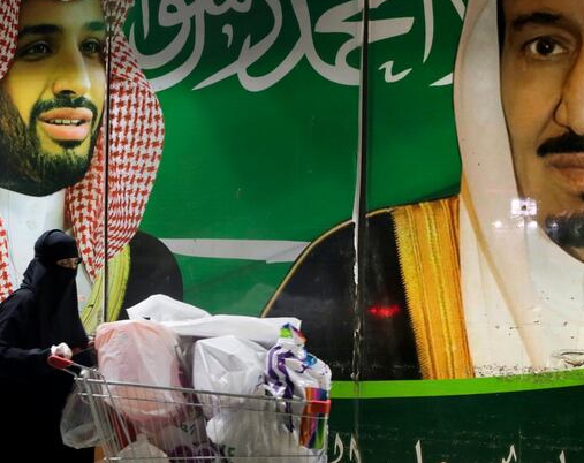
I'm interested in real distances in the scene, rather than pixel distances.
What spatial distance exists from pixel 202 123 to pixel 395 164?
102 cm

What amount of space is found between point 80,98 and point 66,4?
0.51 metres

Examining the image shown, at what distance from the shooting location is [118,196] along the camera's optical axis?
4128 millimetres

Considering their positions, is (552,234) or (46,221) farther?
(46,221)

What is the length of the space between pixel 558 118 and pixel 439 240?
30.8 inches

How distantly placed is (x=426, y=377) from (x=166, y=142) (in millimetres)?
1775

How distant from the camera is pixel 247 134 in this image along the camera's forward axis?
3920 millimetres

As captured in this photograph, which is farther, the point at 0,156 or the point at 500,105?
the point at 0,156

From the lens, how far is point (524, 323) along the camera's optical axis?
137 inches

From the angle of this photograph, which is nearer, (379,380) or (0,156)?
(379,380)

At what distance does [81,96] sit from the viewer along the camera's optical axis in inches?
166

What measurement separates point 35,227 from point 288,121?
151 centimetres

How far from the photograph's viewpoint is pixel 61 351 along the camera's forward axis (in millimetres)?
2620

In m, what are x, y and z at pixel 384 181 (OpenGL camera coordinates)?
(0.44, 0.24, -3.71)

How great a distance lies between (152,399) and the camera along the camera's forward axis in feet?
8.28

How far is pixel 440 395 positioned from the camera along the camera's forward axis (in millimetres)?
3586

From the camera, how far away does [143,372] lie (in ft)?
8.42

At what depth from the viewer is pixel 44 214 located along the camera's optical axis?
425 centimetres

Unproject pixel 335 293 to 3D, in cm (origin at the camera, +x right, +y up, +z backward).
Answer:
(21, -30, -374)

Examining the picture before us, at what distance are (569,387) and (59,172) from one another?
2.82 m

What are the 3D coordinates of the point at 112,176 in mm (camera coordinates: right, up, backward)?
(-938, 286, -4148)
